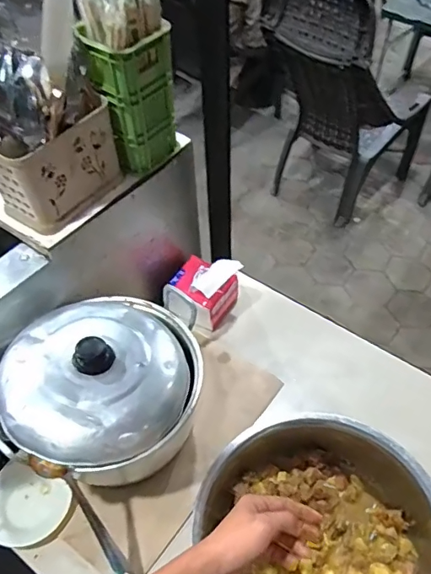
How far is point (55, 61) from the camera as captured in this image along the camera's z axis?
534mm

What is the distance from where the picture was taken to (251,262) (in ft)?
6.776

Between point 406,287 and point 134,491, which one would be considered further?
point 406,287

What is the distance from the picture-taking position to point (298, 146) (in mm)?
2745

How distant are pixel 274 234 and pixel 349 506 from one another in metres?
1.924

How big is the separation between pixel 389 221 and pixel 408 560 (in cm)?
205.3

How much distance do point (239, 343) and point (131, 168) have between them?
0.338 metres

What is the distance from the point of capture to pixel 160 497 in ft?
2.114

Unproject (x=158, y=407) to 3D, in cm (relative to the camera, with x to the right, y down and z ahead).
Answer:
(-7.0, 14.9, 56.2)

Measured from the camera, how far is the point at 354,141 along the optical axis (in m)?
2.160

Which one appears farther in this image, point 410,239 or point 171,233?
point 410,239

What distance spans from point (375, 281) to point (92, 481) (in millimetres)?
1724

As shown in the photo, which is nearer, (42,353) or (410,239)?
(42,353)

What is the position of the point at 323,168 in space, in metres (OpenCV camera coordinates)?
(0.585, -0.623, 2.629)

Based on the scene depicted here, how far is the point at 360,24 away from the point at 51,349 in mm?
1575

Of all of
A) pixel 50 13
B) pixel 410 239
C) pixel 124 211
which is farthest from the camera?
pixel 410 239

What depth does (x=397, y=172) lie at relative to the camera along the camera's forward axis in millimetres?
2661

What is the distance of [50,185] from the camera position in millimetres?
610

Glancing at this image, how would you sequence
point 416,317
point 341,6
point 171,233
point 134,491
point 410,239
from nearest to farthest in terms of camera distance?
1. point 134,491
2. point 171,233
3. point 341,6
4. point 416,317
5. point 410,239

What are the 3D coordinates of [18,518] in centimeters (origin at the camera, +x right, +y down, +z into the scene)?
(-27.6, 32.6, 63.1)

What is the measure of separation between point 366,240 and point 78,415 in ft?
6.690

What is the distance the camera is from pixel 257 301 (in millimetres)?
882

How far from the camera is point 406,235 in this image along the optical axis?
2.307m
